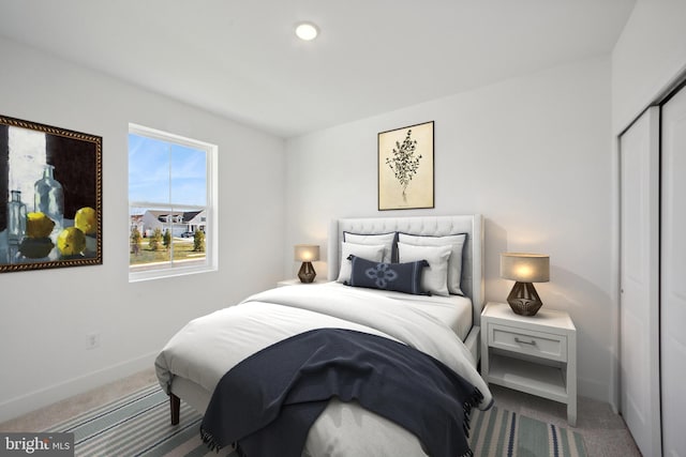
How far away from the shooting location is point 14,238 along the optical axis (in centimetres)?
200

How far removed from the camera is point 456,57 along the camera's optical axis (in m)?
2.18

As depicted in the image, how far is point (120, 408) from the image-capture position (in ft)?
6.78

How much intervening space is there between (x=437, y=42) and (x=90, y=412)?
3498 mm

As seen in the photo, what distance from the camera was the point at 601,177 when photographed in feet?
7.11

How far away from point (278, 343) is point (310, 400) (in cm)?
46

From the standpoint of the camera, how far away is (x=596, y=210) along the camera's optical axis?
2184mm

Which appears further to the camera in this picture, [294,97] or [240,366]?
[294,97]

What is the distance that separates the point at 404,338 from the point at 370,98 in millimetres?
2282

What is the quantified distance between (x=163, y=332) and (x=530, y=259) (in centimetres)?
323

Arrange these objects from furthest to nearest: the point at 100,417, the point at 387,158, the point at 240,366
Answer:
the point at 387,158 → the point at 100,417 → the point at 240,366

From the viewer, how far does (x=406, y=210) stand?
3.11 metres

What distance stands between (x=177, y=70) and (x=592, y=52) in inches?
124

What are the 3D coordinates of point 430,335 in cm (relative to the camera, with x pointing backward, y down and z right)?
(-159, 58, 48)

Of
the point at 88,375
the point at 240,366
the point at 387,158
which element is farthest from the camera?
the point at 387,158

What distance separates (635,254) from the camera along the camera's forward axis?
69.4 inches

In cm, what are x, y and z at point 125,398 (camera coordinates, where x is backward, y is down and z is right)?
(-219, 128, -163)

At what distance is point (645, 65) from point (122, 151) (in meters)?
3.63

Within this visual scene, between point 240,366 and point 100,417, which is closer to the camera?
point 240,366

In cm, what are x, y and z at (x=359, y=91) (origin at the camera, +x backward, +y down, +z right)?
(-272, -127, 15)

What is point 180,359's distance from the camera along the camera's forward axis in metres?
1.62

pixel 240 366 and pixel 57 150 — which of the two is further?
pixel 57 150

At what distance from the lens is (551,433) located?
1773mm
